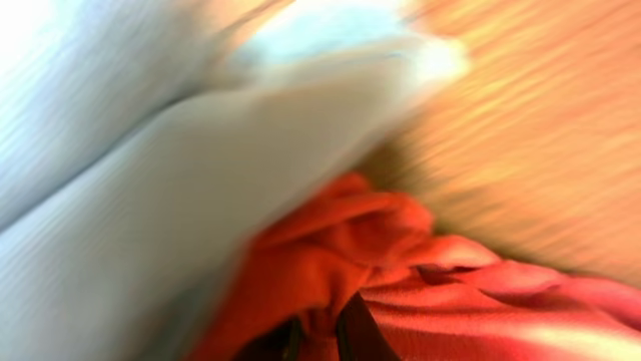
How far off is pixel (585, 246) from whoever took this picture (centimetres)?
14.0 cm
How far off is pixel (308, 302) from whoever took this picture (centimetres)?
7.9 cm
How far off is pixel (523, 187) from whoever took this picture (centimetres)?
13.3 cm
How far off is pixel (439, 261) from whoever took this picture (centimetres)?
12.4 cm
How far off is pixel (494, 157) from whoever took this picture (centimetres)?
13.0 cm
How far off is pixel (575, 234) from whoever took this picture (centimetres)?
13.9 cm
